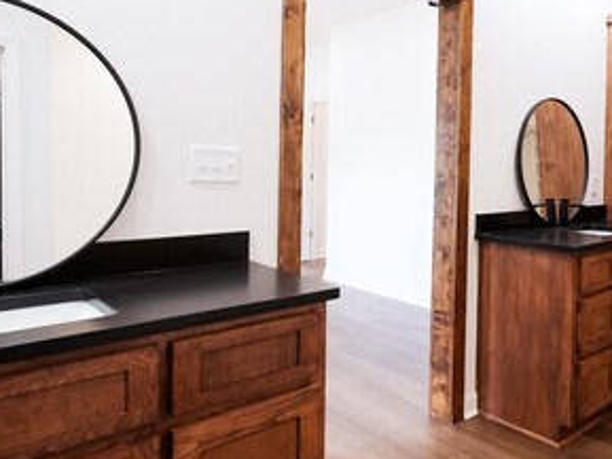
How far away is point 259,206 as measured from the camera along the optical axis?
2.07m

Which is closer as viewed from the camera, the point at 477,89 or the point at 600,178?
the point at 477,89

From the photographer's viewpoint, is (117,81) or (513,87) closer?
(117,81)

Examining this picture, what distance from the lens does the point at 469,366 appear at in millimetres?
2783

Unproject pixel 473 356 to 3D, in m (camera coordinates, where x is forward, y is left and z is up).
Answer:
(2.79, -0.86, -0.63)

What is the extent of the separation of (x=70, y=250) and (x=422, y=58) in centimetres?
376

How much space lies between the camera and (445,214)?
2.66 metres

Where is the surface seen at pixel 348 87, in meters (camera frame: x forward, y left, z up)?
(5.65, -0.46, 1.48)

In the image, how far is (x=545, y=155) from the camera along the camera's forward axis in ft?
9.85

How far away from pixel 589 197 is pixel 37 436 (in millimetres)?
3212

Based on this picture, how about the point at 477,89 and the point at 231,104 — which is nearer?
the point at 231,104

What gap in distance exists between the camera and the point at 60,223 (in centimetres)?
175

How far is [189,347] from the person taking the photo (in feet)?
4.59

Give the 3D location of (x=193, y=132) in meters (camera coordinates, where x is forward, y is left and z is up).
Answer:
(1.93, 0.36, 0.33)

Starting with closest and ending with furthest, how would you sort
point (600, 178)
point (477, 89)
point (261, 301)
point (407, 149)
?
point (261, 301) → point (477, 89) → point (600, 178) → point (407, 149)

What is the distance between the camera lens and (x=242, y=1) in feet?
6.41

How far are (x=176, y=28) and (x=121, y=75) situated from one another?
239mm

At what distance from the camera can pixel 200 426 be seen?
56.5 inches

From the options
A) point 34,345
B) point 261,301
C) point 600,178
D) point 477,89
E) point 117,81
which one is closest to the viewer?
point 34,345

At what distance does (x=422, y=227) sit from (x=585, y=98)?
75.6 inches

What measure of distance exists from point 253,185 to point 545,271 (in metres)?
1.39

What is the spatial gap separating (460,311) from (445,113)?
971 millimetres

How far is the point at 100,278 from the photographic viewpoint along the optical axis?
1.81 meters
